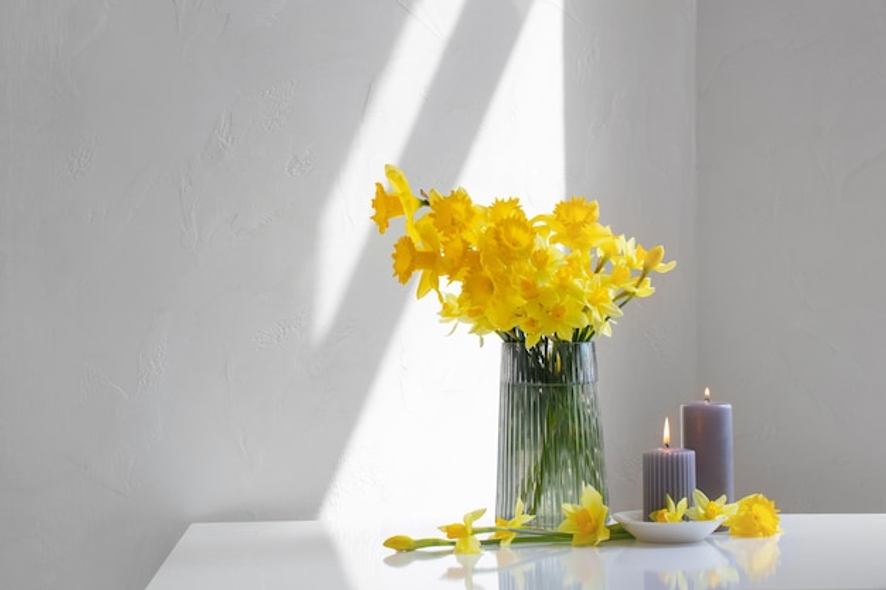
Could you tell me how long the ribbed glass vase near (548, 429) is in the real world?
(A) 0.12 m (B) 0.23 m (C) 0.06 m
Answer:
(B) 0.23 m
Looking at the picture, what's the actual width of the tall gray candle near (709, 444)?
(A) 0.03 m (B) 0.02 m (C) 0.10 m (D) 0.06 m
Answer:
(D) 0.06 m
Longest visible extent of the tall gray candle near (709, 444)?
(A) 0.29 m (B) 0.14 m
Answer:
(B) 0.14 m
